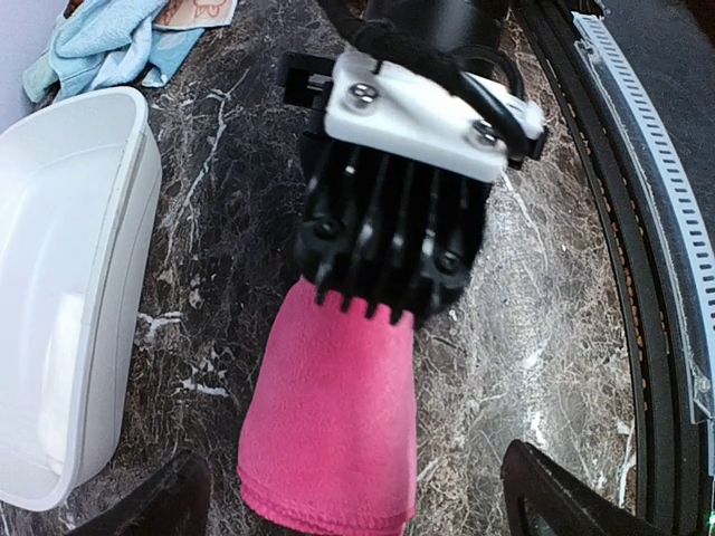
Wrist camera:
[request] Given the gripper's current pointing direction, how far ahead of the fingertips is the pink towel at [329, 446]? (in mm)
[reply] Around 32 mm to go.
[request] How far apart sideways are the gripper tips and the pink towel, and in what direction? (in mm)
[reply] That's 10 mm left.
